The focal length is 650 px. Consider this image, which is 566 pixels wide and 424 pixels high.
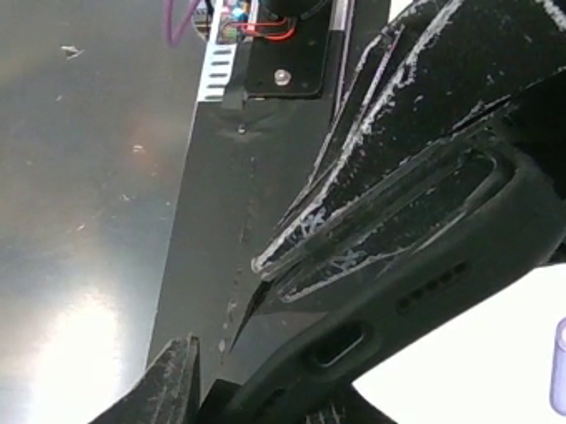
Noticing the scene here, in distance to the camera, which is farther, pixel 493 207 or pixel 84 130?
pixel 84 130

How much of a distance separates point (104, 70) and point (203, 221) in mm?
193

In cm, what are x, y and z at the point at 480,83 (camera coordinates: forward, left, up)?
(12.4, -3.6, 2.3)

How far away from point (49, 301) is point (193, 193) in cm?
16.7

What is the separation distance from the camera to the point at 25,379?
55.8 centimetres

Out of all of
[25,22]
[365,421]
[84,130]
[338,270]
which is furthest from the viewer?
[25,22]

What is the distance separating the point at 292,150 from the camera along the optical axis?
0.552m

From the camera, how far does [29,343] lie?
568 mm

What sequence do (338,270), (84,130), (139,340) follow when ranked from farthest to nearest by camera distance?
(84,130), (139,340), (338,270)

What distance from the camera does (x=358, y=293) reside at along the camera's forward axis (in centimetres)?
11.2

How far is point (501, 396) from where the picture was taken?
452mm

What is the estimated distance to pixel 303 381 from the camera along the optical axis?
0.113m

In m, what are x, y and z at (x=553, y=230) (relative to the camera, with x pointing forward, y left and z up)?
(0.105, -0.043, -0.003)

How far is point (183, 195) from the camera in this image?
56.7 centimetres

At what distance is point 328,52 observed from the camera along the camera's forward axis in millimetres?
565

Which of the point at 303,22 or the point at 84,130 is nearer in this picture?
the point at 303,22

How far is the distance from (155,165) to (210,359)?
18.4cm

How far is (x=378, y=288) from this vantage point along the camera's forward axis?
4.31 inches

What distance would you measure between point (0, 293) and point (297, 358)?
552 millimetres

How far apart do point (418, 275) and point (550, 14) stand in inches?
1.93

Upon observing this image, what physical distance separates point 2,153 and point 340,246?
1.954ft

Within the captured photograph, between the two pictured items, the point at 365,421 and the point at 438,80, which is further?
the point at 438,80

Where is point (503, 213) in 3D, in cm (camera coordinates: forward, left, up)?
(10.4, -3.5, 0.0)
